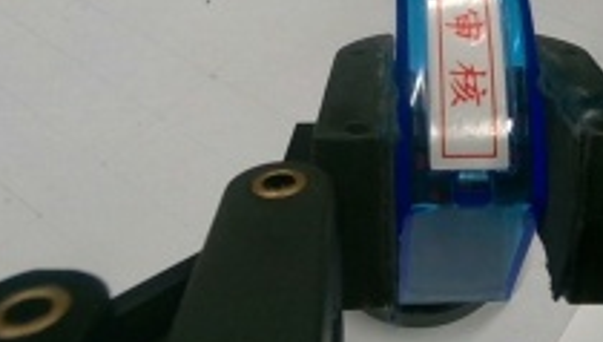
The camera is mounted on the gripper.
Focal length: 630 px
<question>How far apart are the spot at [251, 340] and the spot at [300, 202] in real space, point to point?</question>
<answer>22 millimeters</answer>
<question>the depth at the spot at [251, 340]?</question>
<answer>57 millimeters</answer>
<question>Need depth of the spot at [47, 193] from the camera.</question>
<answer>273 millimeters</answer>
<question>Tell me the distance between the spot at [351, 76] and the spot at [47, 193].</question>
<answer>206 millimeters</answer>
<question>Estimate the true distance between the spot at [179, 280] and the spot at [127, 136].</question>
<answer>213 millimeters</answer>
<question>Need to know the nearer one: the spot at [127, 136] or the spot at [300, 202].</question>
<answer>the spot at [300, 202]</answer>
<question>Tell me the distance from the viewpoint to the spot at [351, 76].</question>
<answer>99 millimeters</answer>
